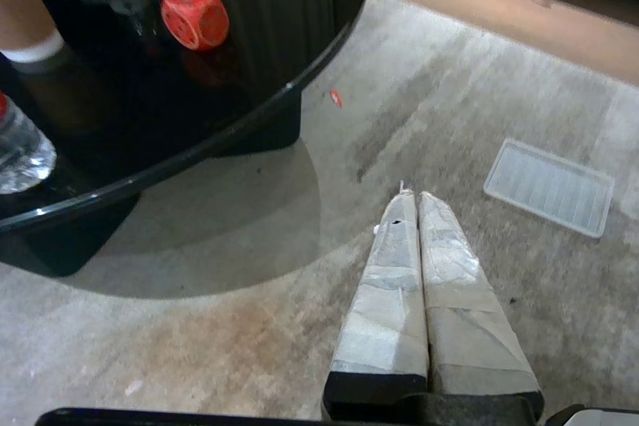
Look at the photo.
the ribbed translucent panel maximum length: 0.273 m
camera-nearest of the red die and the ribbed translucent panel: the red die
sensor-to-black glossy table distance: 0.362 m
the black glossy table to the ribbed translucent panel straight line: 0.780 m
